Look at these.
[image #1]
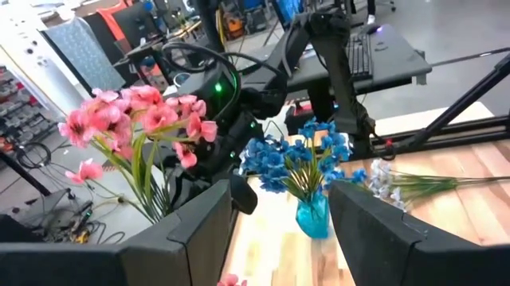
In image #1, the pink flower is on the left.
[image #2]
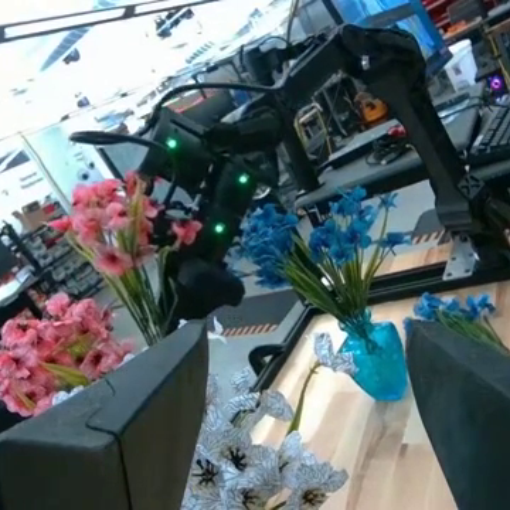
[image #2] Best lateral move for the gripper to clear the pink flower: right.
